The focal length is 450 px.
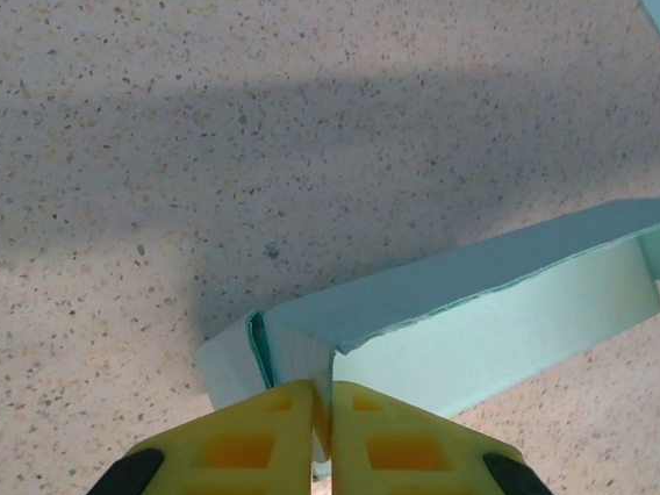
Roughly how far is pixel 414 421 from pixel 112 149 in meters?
0.202

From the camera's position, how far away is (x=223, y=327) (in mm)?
223

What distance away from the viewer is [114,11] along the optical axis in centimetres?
22.5

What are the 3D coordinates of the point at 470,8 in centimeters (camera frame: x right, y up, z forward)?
(9.1, 15.5, 29.0)

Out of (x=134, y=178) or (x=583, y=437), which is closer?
(x=134, y=178)

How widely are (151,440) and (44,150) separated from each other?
19.4 centimetres

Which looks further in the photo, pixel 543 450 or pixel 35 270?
pixel 543 450

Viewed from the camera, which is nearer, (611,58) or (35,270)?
(35,270)

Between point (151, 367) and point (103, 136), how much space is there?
0.114 metres

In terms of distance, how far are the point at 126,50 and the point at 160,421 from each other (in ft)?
0.604

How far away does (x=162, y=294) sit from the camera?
0.216 metres

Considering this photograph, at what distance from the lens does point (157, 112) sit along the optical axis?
0.740ft

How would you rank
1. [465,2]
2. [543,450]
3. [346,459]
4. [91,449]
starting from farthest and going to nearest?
[465,2] → [543,450] → [91,449] → [346,459]

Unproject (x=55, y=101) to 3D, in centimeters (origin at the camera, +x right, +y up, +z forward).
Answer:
(-13.3, 7.1, 21.2)

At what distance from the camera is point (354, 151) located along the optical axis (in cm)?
25.5

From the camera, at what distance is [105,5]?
8.81 inches

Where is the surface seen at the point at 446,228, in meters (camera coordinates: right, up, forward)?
(0.068, 0.011, 0.266)

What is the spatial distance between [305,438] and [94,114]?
0.684ft

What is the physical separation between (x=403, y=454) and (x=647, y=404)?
29.9 cm

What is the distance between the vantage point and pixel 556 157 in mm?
296

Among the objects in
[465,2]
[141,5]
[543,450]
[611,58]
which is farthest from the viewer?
[611,58]

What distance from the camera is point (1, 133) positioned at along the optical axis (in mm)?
204

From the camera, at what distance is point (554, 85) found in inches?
11.95
